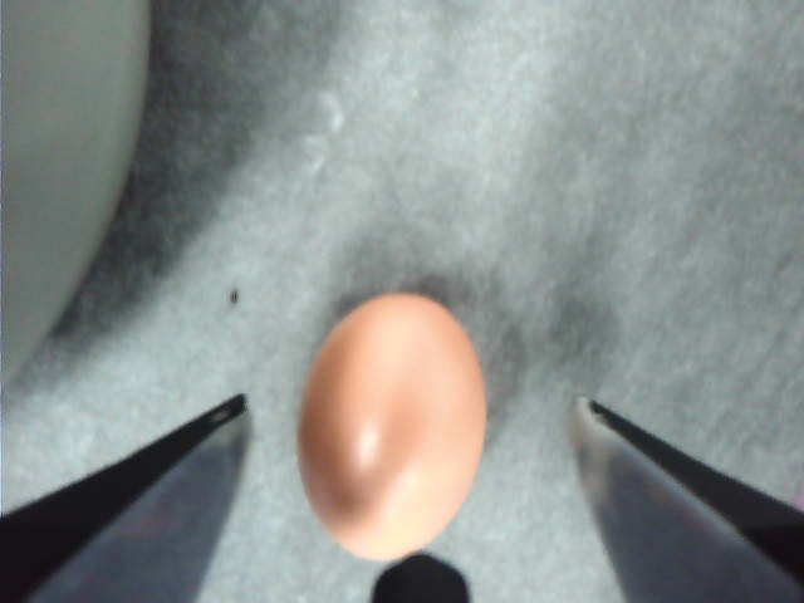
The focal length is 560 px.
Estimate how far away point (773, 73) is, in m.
0.15
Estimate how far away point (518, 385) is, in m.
0.15
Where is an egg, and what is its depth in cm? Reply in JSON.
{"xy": [392, 420], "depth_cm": 12.0}
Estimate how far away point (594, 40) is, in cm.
15.5
